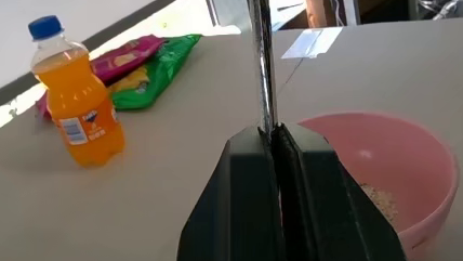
The true length of the orange drink bottle, not its pixel size, is 6 inches.
Looking through the camera, the orange drink bottle is about 17 inches away.
The breadth of the orange drink bottle is about 2 inches.
